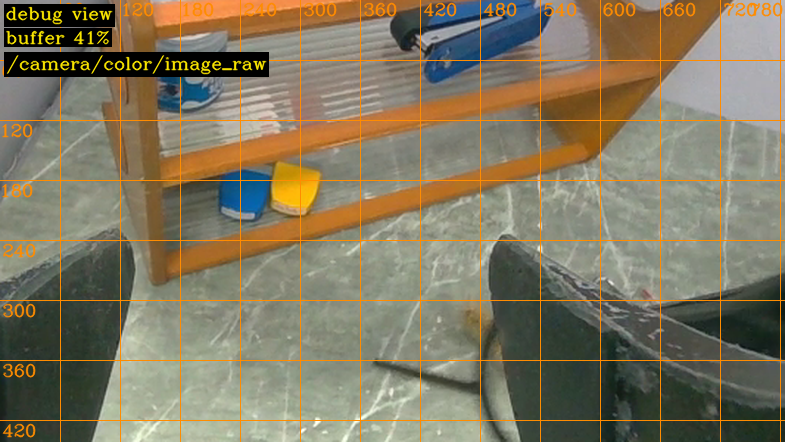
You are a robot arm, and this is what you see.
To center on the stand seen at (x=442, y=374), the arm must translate right.
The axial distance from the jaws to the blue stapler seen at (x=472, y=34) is 34.3 centimetres.
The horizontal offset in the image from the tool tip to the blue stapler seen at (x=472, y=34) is 11.7 centimetres right.
